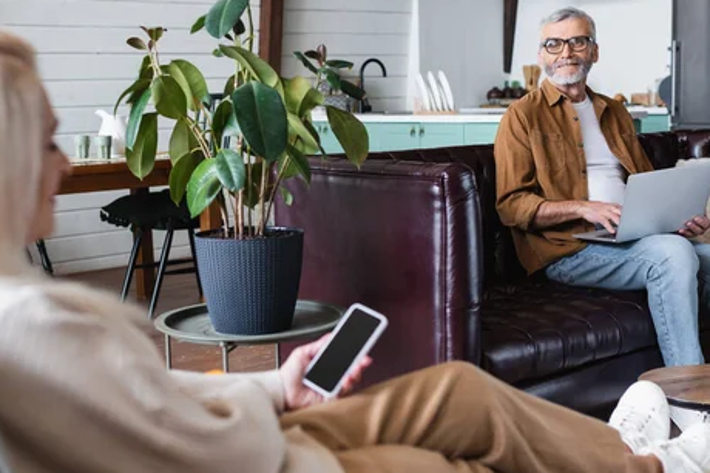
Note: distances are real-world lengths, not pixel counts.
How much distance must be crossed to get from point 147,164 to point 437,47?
18.6ft

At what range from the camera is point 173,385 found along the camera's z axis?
124 cm

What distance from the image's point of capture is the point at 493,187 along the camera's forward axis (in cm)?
365

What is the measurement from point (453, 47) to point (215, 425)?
291 inches

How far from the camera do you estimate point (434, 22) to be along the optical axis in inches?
325

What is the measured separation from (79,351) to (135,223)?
366 cm

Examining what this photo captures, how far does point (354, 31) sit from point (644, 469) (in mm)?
6251

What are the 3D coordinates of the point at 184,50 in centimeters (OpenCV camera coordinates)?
(-111, -121, 686)

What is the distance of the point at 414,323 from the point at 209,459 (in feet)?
5.55

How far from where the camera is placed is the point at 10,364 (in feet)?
3.49

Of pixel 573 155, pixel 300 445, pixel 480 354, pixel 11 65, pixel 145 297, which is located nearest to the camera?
pixel 11 65

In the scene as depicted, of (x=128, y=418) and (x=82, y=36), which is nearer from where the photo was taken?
(x=128, y=418)

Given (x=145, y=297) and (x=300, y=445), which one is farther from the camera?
(x=145, y=297)

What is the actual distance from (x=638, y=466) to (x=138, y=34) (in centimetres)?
542

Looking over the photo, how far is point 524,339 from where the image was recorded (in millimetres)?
2914

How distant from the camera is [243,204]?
2.83 m

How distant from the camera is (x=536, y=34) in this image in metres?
8.68

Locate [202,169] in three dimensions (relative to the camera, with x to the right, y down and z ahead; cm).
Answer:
(-39, -17, 270)

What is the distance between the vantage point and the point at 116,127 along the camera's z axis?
483 centimetres

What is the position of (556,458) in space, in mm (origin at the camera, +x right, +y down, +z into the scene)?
(317, 348, 1663)

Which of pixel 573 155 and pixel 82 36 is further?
pixel 82 36

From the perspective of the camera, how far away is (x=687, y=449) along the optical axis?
1941 millimetres

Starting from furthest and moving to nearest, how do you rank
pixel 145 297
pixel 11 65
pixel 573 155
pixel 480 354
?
1. pixel 145 297
2. pixel 573 155
3. pixel 480 354
4. pixel 11 65
